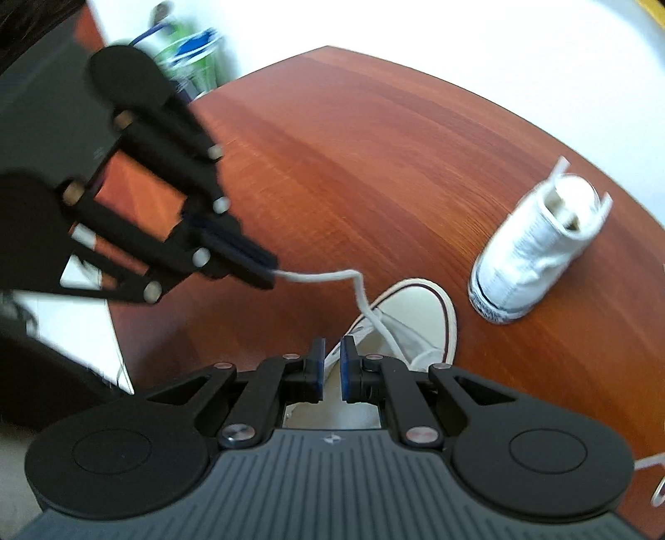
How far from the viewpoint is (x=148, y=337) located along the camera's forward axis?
0.287 m

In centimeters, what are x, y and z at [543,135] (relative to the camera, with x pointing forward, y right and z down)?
(40.2, 35.8, -22.7)

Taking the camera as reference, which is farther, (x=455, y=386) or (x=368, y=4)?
(x=368, y=4)

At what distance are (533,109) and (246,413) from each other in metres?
0.601

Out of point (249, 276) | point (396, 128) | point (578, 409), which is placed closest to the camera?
point (249, 276)

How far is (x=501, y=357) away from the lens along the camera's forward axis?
0.239 metres

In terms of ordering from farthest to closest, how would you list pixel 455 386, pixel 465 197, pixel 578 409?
pixel 465 197, pixel 578 409, pixel 455 386

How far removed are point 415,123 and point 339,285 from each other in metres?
0.296

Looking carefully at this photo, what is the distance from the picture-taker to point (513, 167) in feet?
1.186

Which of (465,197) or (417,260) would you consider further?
(465,197)

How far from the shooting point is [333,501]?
0.037m

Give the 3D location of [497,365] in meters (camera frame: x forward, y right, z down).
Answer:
(0.236, 0.144, 0.085)

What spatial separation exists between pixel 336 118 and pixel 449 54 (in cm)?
29.4

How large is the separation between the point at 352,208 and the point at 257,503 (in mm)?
328

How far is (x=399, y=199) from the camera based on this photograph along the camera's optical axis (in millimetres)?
346

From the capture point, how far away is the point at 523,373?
8.97 inches

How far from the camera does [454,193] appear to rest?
0.343 meters

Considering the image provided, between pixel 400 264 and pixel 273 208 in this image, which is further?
pixel 273 208

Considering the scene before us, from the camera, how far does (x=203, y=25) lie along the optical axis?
876mm

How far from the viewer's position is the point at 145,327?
29.3 centimetres

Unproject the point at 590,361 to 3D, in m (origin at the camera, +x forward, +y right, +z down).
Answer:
(0.218, 0.254, 0.092)

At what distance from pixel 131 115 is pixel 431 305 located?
0.262 metres

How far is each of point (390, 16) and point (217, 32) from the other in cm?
76.8
